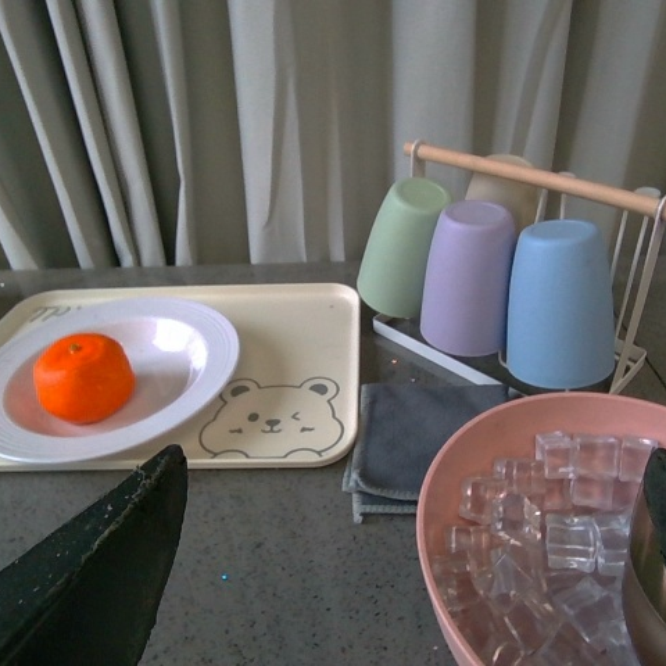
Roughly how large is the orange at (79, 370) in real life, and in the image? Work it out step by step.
Real span ≈ 7.1 cm
Edges: (66, 337), (99, 420)
Span in pixels = √((99 - 66)² + (420 - 337)²) = 89 px
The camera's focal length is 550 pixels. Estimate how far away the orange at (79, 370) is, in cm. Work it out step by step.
Depth = focal length × real span / span in pixels = 550 × 7.1 / 89 = 43.9 cm
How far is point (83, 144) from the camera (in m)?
0.617
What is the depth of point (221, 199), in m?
0.661
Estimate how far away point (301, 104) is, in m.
0.574
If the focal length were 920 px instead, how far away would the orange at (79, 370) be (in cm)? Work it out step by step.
Depth = focal length × real span / span in pixels = 920 × 7.1 / 89 = 73.4 cm
